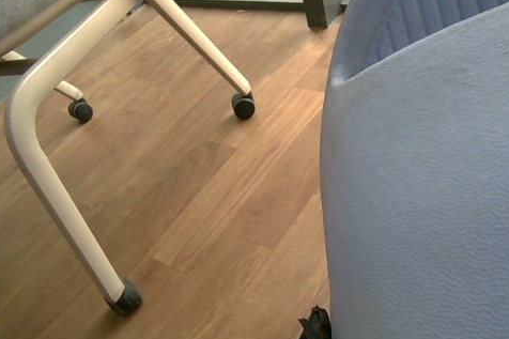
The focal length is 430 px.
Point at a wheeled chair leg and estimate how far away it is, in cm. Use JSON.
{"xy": [46, 74], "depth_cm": 51.7}
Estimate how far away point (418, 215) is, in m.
0.07
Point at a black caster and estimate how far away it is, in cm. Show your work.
Pixel: (129, 302)
Edge pixels: (117, 314), (135, 287)
Size in pixels = √((135 - 117)² + (314 - 287)²) = 32 px
Physical size ≈ 5.0 cm
Distance from the camera = focal length × physical size / size in pixels = 430 × 5.0 / 32 = 67.2 cm
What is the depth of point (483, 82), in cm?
6.4
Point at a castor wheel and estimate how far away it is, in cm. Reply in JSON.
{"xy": [244, 103], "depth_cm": 96.4}
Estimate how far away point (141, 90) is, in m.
1.19
